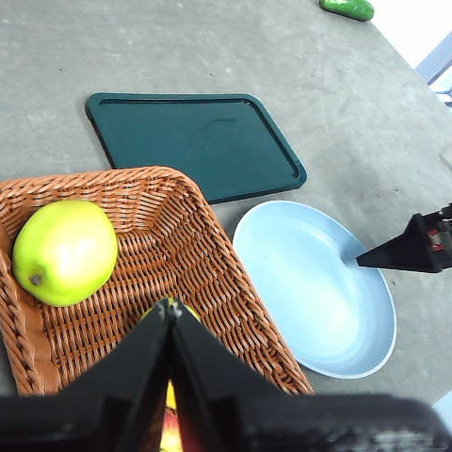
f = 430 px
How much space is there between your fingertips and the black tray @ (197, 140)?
about 42 centimeters

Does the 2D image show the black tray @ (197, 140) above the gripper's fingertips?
yes

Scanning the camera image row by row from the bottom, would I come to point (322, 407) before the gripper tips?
yes

